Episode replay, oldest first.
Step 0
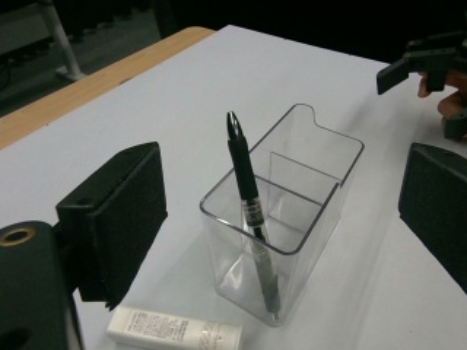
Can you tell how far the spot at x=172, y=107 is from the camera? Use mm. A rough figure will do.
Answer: 436
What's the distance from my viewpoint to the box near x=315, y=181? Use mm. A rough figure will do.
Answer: 226
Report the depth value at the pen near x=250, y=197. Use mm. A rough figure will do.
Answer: 196
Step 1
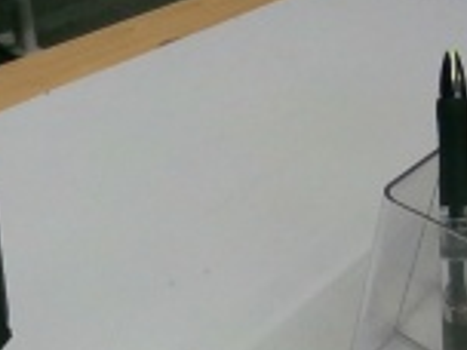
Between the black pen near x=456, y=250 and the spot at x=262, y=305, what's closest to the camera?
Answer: black pen near x=456, y=250
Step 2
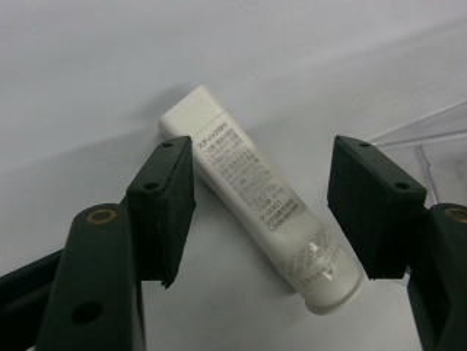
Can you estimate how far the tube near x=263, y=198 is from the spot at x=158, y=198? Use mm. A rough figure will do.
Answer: 44
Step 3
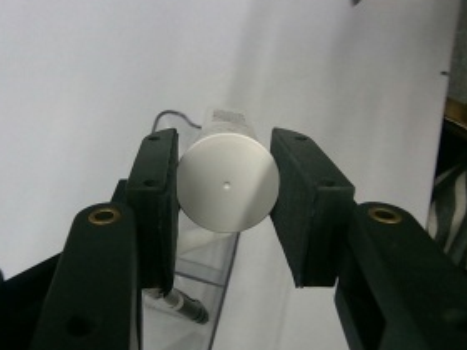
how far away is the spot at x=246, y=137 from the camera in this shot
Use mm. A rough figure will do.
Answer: 98
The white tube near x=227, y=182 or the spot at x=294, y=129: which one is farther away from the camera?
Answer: spot at x=294, y=129
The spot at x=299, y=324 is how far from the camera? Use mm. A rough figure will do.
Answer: 277
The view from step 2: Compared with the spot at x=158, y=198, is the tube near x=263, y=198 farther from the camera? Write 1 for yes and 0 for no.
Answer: 1
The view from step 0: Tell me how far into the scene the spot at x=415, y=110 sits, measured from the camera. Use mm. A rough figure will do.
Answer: 412
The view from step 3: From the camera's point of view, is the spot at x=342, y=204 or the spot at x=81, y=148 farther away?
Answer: spot at x=81, y=148
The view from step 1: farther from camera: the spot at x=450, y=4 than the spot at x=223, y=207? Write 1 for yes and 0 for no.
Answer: 1
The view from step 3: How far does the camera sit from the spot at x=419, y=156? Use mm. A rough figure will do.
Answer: 303
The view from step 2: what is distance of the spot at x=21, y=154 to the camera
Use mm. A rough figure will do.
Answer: 106
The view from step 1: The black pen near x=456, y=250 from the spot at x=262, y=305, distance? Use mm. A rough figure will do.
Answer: 130
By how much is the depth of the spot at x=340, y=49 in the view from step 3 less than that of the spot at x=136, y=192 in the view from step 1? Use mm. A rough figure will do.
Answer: 71
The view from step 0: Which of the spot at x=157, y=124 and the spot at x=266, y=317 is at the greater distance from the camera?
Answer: spot at x=157, y=124
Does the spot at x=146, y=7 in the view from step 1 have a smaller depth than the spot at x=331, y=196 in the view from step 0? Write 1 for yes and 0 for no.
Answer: 0
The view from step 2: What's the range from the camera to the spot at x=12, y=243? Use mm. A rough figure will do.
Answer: 105
